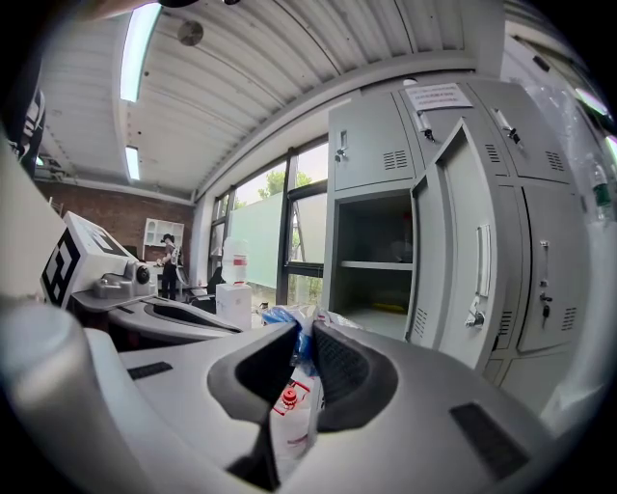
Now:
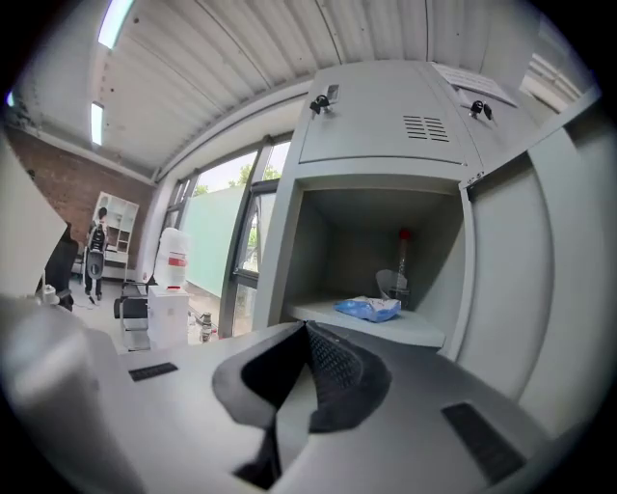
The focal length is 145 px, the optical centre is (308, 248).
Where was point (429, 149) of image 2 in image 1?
[396, 173]
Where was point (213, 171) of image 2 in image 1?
[247, 185]
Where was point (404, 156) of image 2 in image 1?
[383, 181]
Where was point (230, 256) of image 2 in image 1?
[280, 253]
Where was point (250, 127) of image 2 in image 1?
[274, 144]
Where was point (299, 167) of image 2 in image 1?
[335, 193]
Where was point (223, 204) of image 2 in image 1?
[265, 211]
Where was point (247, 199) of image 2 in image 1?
[286, 205]
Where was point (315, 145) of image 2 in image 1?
[341, 179]
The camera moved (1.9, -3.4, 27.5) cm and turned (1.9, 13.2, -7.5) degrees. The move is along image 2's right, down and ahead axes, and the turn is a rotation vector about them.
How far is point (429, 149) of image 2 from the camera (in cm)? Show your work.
In image 1: (396, 173)
Lens distortion: too large to triangulate
Depth ≈ 14.8 cm
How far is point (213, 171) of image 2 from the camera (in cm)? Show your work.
In image 1: (247, 185)
Lens distortion: too large to triangulate
Depth ≈ 186.0 cm
